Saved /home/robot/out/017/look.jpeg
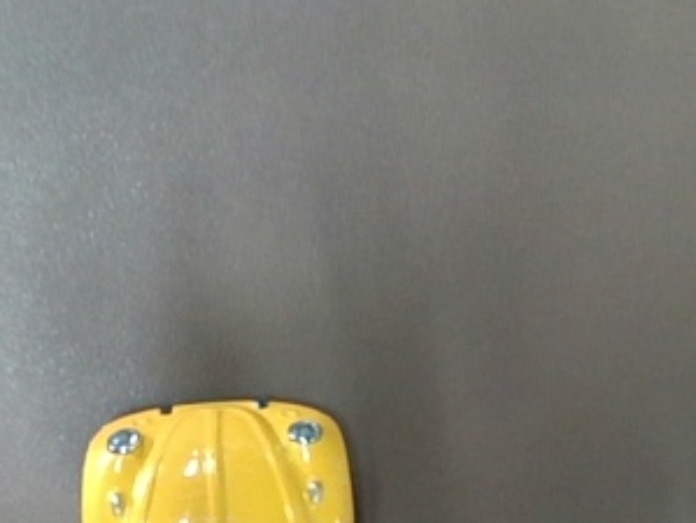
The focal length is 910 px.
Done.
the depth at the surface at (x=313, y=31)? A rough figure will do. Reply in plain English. The depth of the surface at (x=313, y=31) is 17cm.
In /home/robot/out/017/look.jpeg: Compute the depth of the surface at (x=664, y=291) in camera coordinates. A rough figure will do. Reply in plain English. The camera sees the surface at (x=664, y=291) at a depth of 18cm.
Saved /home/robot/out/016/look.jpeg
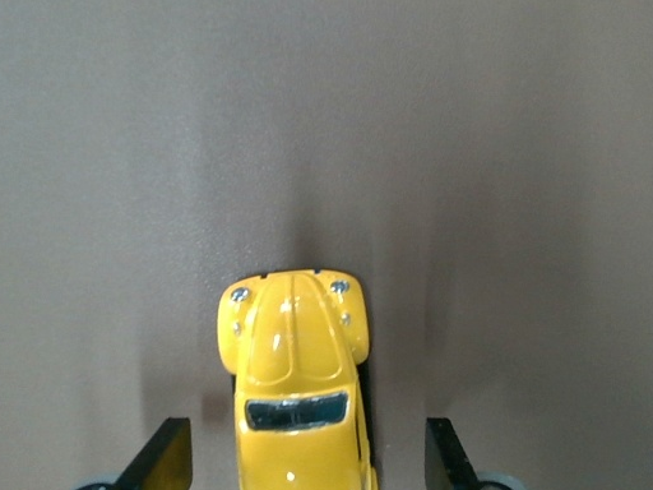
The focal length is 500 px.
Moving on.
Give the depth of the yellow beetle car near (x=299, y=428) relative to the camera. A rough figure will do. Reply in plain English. The estimated depth of the yellow beetle car near (x=299, y=428) from the camera is 14cm.
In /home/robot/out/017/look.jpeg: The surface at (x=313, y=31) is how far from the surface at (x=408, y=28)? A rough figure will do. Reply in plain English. The straight-line distance between the surface at (x=408, y=28) and the surface at (x=313, y=31) is 2cm.
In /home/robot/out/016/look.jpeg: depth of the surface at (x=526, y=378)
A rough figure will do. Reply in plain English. The scene depth at the surface at (x=526, y=378) is 17cm.
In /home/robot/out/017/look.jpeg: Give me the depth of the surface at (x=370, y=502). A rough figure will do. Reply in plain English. The range from the camera to the surface at (x=370, y=502) is 17cm.
